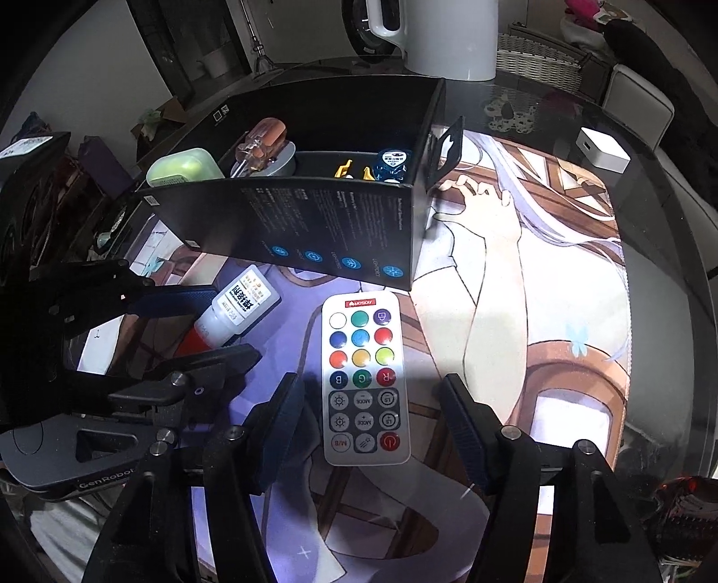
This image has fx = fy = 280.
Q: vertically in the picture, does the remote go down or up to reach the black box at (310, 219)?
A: Up
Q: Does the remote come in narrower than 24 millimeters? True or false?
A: False
